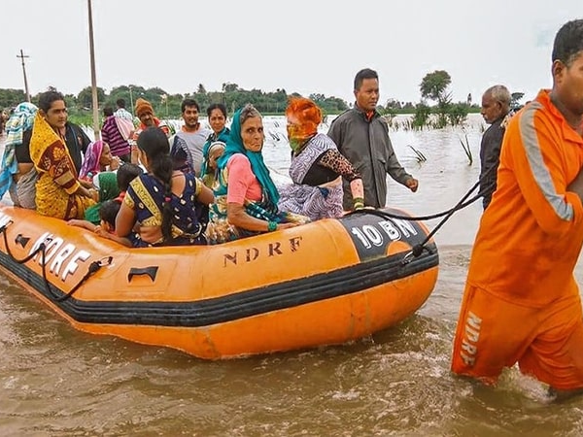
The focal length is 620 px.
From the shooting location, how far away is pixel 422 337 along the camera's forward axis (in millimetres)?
3729

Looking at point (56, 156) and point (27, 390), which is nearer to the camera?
point (27, 390)

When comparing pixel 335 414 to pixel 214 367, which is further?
pixel 214 367

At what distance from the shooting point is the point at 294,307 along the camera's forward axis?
3289 mm

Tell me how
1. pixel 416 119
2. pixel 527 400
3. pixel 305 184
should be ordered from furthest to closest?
pixel 416 119
pixel 305 184
pixel 527 400

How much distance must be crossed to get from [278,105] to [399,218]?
1444 inches

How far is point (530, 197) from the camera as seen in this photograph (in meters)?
2.18

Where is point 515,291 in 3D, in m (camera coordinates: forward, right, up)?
(2.40, 0.87, -0.28)

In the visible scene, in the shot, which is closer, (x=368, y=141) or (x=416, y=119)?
(x=368, y=141)

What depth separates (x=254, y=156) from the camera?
3607mm

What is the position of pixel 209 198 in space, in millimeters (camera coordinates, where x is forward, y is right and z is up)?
(4089, -541, 131)

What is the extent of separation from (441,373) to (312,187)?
1.39 m

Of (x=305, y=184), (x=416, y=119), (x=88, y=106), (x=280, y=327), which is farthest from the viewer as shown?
(x=88, y=106)

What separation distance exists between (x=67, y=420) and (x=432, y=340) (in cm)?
205

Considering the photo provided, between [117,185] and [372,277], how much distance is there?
9.04 feet

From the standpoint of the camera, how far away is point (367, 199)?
4508mm

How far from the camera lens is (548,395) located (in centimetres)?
276

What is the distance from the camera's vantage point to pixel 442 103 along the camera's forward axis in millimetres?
23496

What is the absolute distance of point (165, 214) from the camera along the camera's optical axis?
3.91 metres

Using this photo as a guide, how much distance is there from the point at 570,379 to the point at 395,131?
2327 centimetres

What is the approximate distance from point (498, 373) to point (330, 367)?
0.97 m

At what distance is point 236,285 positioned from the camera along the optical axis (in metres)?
3.33

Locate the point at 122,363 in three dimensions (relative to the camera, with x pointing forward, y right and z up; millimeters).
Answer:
(3504, -951, -819)
